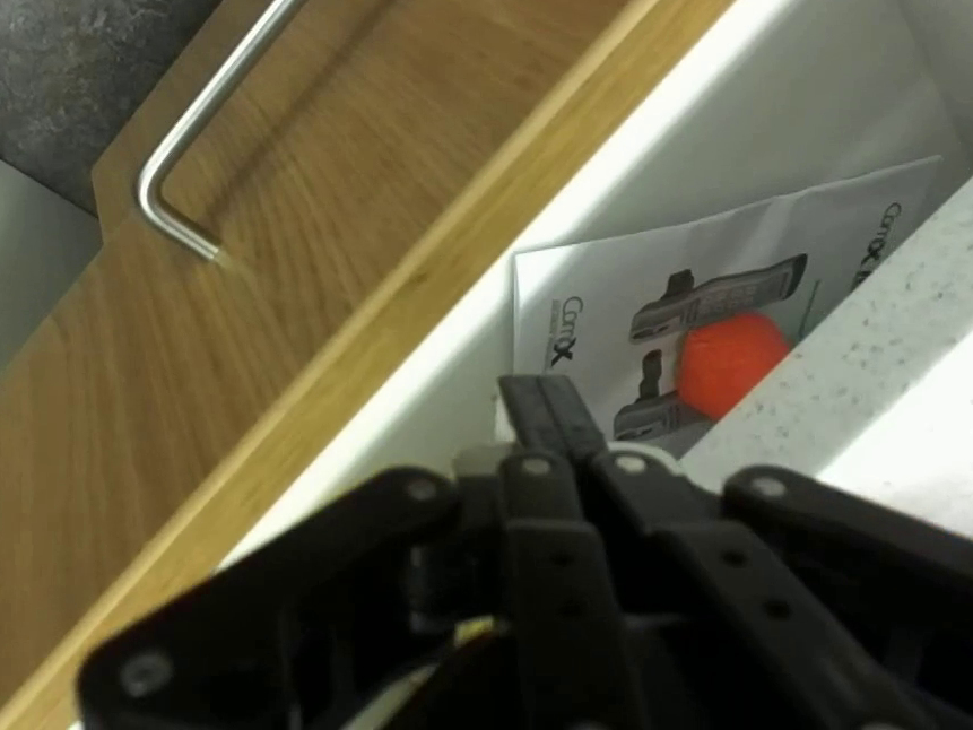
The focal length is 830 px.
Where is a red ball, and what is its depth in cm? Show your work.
Position in the image: (737, 347)
Edge pixels: (681, 400), (764, 316)
Span in the image = √((764 - 681)² + (400 - 316)²) = 118 px
Physical span ≈ 5.5 cm
Distance = focal length × physical span / span in the image = 830 × 5.5 / 118 = 38.7 cm
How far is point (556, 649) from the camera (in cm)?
8.1
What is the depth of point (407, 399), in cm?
34.9
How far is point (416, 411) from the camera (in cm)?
35.4
